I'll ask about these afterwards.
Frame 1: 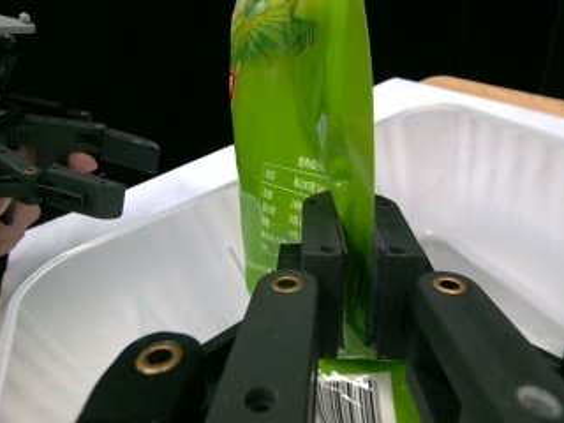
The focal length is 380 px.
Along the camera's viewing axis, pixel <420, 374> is 0.067 m out.
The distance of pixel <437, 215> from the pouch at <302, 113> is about 0.172 m.
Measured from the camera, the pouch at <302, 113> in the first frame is 0.100 m away.
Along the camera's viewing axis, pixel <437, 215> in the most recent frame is 0.241 m out.
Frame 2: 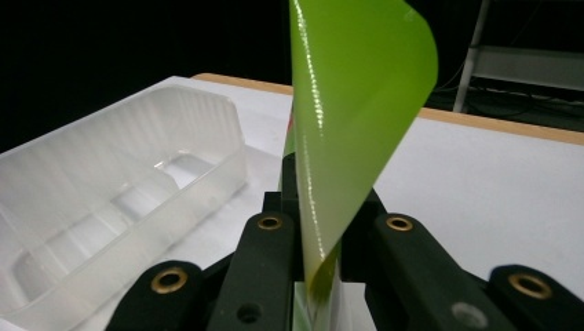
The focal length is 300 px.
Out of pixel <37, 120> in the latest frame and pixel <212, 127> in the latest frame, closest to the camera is pixel <212, 127> in the latest frame.
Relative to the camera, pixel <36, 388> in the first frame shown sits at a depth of 0.154 m.
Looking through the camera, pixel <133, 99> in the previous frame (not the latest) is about 0.825 m away.
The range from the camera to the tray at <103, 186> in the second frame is 0.324 m.
